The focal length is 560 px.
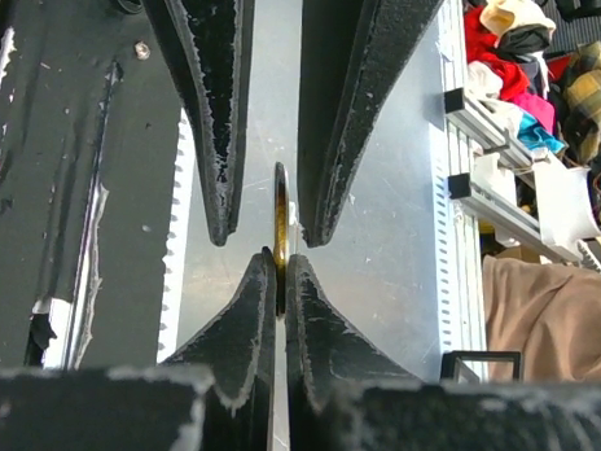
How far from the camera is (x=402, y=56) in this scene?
101 mm

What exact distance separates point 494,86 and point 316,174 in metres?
1.04

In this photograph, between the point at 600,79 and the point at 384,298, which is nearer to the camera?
the point at 384,298

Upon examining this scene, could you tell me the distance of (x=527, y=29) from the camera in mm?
1117

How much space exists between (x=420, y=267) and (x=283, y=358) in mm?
511

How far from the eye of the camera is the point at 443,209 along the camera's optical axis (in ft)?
2.10

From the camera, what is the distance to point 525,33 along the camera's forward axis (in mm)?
1118

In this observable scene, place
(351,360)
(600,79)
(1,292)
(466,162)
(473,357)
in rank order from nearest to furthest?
(351,360) < (1,292) < (473,357) < (466,162) < (600,79)

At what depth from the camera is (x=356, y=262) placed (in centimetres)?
49.0

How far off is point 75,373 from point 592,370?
3.367 ft

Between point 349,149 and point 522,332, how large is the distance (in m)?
1.02

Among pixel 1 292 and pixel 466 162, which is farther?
pixel 466 162

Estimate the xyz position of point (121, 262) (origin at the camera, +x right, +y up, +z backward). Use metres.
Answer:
(-0.099, -0.020, -0.309)

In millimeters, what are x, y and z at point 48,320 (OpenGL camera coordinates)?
(-124, -47, -275)

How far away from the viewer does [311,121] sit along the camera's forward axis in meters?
0.12

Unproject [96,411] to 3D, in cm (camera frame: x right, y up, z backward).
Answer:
(-1.2, -1.1, -3.2)

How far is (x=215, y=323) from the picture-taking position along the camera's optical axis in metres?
0.10

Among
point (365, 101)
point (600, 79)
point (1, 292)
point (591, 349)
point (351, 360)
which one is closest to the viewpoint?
point (351, 360)

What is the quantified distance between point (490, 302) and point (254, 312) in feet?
3.38

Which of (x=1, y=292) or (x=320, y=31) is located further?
(x=1, y=292)

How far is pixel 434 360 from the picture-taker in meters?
0.57

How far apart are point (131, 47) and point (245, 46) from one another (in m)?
0.26

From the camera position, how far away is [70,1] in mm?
307
